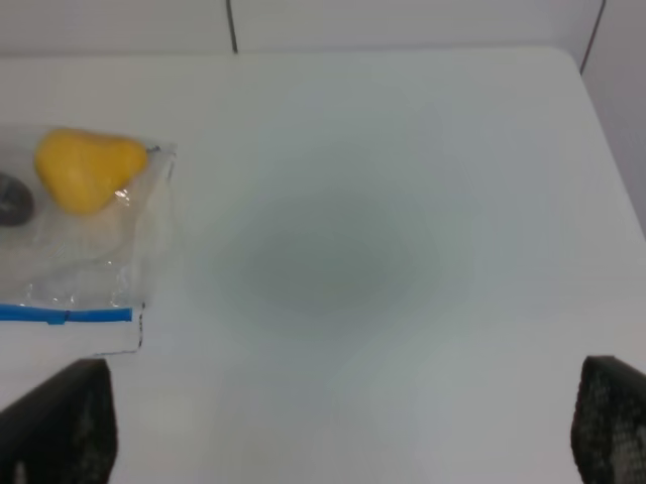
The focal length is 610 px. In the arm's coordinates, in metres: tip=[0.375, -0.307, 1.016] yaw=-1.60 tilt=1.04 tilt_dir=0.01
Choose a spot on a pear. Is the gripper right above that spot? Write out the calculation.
Pear: pixel (86, 167)
Going straight down, the gripper lands: below the image
Gap right in the image: about -0.207 m
Gap up in the image: about 0.296 m
Image right, in the arm's axes = (cos(yaw), sin(yaw)) = (cos(-1.60), sin(-1.60)) = (-0.029, -1.000)
Image up, in the arm's axes = (-sin(yaw), cos(yaw)) = (1.000, -0.029)
Move = gap right * image right + gap up * image up = -0.207 * (-0.029, -1.000) + 0.296 * (1.000, -0.029) = (0.302, 0.198) m
Goal = tip + move = (0.375, -0.307) + (0.302, 0.198) = (0.677, -0.109) m
Length of the move = sqrt(0.302^2 + 0.198^2) = 0.361 m
Lined up (within 0.02 m)? 0.361 >= 0.02, so no
